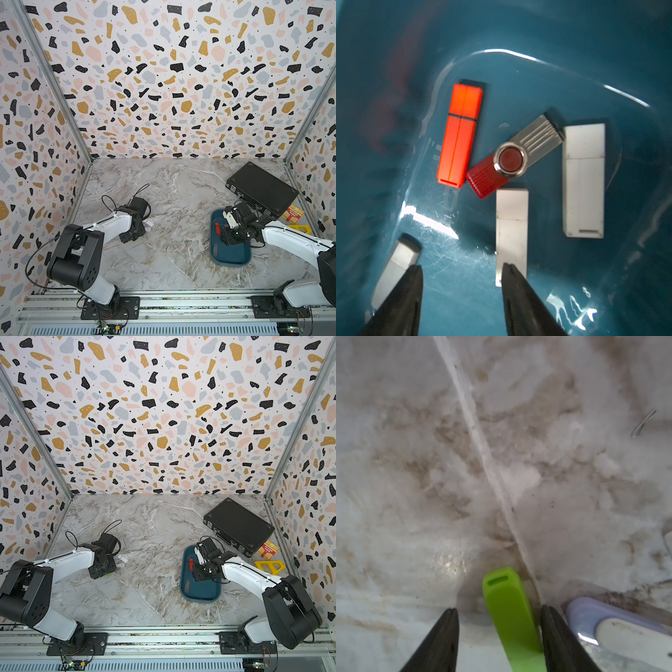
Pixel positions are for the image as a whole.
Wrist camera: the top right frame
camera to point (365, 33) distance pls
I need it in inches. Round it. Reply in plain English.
About 2 inches from the camera.
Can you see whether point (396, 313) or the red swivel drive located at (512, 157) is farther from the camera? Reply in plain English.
The red swivel drive located at (512, 157), it's more distant.
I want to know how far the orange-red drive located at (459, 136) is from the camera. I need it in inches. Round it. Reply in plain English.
It's about 4 inches away.
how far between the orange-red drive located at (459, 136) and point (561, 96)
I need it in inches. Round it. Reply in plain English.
approx 2 inches
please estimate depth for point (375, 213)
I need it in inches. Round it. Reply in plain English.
Around 4 inches.
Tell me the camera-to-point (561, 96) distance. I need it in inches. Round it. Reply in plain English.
4 inches from the camera.
